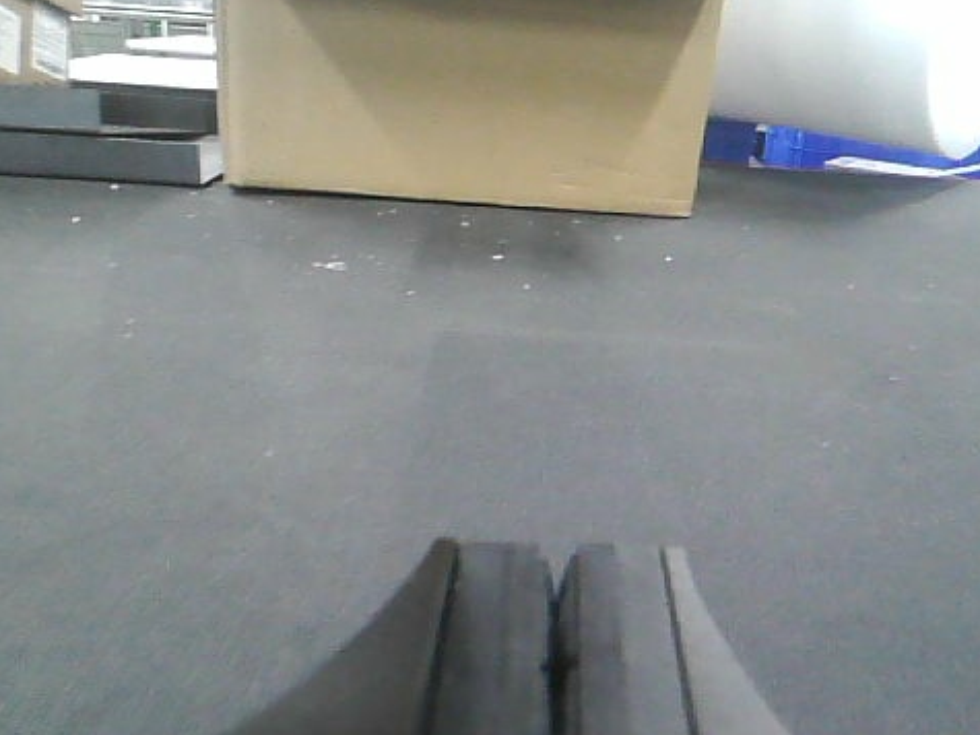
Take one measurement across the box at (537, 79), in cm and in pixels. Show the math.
Real size ≈ 42.7 cm
Opposite edges: (221, 79), (712, 79)
Size in pixels = 712 - 221 = 491 px
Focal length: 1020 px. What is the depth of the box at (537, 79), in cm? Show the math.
Depth = focal length · real size / size in pixels = 1020 · 42.7 / 491 = 88.7 cm
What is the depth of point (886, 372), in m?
0.609
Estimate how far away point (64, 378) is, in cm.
51.2
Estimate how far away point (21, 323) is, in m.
0.578
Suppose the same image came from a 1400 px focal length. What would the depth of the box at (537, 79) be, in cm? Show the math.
Depth = focal length · real size / size in pixels = 1400 · 42.7 / 491 = 121.8 cm
